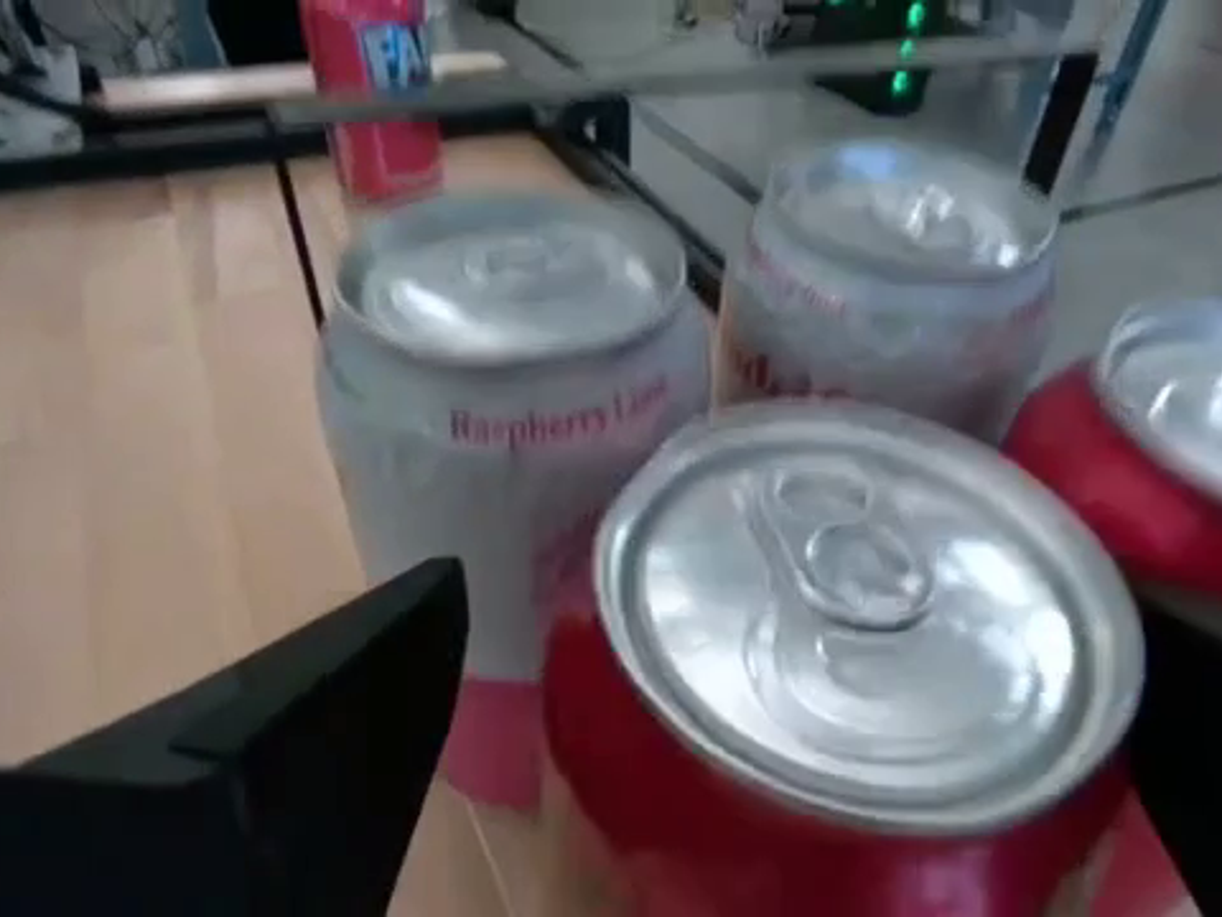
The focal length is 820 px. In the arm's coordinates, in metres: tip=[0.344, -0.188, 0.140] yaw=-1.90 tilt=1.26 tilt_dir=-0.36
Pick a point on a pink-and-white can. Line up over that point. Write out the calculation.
Pink-and-white can: at (515, 352)
Spot straight below the gripper: (765, 598)
Offset right in the picture ≈ -0.036 m
Offset up in the picture ≈ 0.024 m
Picture right, in the arm's axes = (cos(yaw), sin(yaw)) = (cos(-1.90), sin(-1.90)) = (-0.323, -0.946)
Picture up, in the arm's axes = (-sin(yaw), cos(yaw)) = (0.946, -0.323)
Move = offset right × picture right + offset up × picture up = -0.036 × (-0.323, -0.946) + 0.024 × (0.946, -0.323) = (0.034, 0.026) m
Goal = tip + move = (0.344, -0.188) + (0.034, 0.026) = (0.378, -0.162) m
Distance to move = √(0.034² + 0.026²) = 0.043 m
Lined up to begin with (within 0.02 m)? 0.043 ≥ 0.02, so no
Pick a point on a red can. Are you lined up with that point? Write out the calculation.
Red can: at (367, 47)
Spot straight below the gripper: (765, 598)
Offset right in the picture ≈ -0.181 m
Offset up in the picture ≈ 0.410 m
Picture right, in the arm's axes = (cos(yaw), sin(yaw)) = (cos(-1.90), sin(-1.90)) = (-0.323, -0.946)
Picture up, in the arm's axes = (-sin(yaw), cos(yaw)) = (0.946, -0.323)
Move = offset right × picture right + offset up × picture up = -0.181 × (-0.323, -0.946) + 0.410 × (0.946, -0.323) = (0.446, 0.039) m
Goal = tip + move = (0.344, -0.188) + (0.446, 0.039) = (0.790, -0.149) m
Distance to move = √(0.446² + 0.039²) = 0.448 m
Lined up (within 0.02 m)? 0.448 ≥ 0.02, so no
